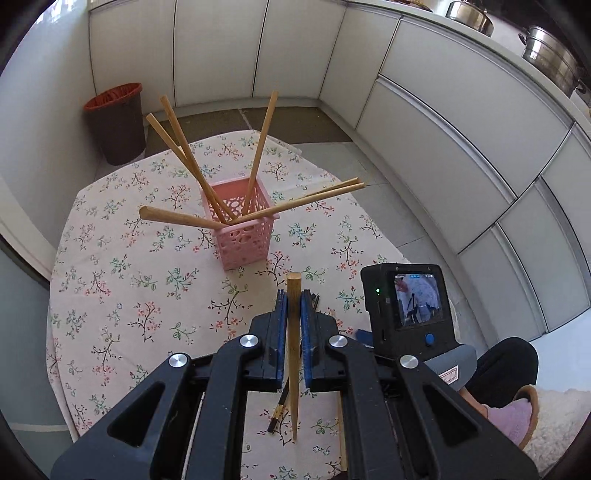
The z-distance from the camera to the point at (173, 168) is 38cm.
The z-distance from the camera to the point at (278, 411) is 21cm.
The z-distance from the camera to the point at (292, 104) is 116cm.
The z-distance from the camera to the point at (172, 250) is 30cm.
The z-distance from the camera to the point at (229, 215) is 26cm.
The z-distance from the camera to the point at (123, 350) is 21cm.
